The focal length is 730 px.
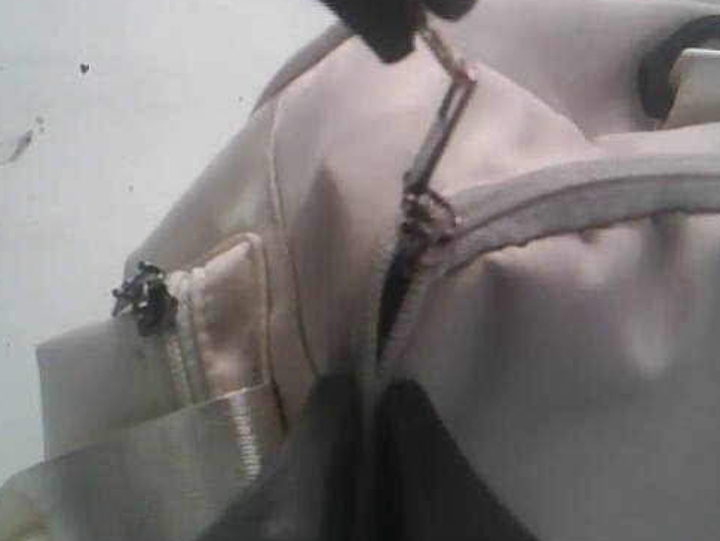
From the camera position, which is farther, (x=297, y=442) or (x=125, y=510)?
(x=125, y=510)

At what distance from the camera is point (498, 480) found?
0.431 ft

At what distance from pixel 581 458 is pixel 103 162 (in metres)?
0.293

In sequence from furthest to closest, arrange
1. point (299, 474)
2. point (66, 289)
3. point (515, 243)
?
point (66, 289) > point (515, 243) > point (299, 474)

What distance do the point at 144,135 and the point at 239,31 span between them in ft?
0.279

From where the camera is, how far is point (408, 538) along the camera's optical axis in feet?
0.252

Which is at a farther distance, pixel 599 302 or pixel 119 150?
pixel 119 150

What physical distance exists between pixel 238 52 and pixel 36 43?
0.335 feet

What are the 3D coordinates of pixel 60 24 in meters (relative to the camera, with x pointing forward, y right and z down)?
(0.385, -0.157, -0.129)

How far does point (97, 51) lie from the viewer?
15.10 inches

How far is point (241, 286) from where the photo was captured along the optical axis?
151 millimetres

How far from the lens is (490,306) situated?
12.1cm

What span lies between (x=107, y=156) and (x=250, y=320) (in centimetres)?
24.3

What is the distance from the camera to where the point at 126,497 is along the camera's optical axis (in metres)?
0.153

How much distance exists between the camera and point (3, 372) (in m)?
0.313

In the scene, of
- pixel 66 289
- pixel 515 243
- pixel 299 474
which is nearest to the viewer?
pixel 299 474

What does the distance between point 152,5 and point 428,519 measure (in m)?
0.384

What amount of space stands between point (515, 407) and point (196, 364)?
2.52 inches

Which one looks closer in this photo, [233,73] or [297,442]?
[297,442]

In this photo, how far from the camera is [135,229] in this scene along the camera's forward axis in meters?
0.346

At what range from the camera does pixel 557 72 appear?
21.7cm

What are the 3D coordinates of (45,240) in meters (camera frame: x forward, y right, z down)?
(0.337, -0.143, -0.014)

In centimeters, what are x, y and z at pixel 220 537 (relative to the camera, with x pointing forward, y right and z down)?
(7.4, -1.4, 2.6)
